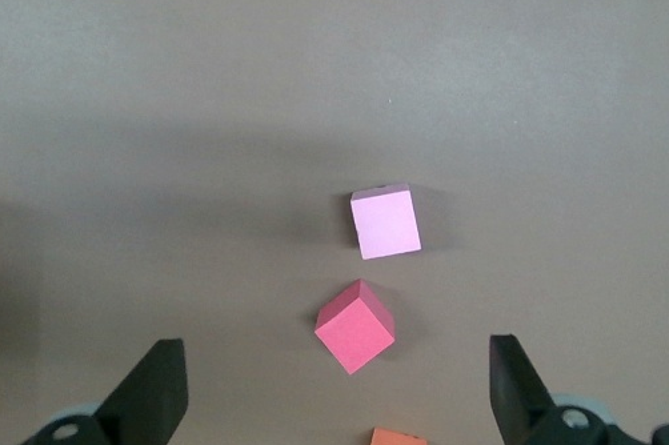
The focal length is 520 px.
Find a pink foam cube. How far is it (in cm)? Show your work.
Pixel: (353, 327)
Endpoints: (329, 348), (382, 305)
Apparent size = √((382 − 329)² + (348 − 305)²) = 68 px
True size ≈ 6.9 cm
Distance = focal length × true size ÷ apparent size = 520 × 6.9 ÷ 68 = 52.8 cm
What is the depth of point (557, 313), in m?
0.571
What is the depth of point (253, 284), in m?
0.578
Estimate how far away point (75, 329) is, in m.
0.589
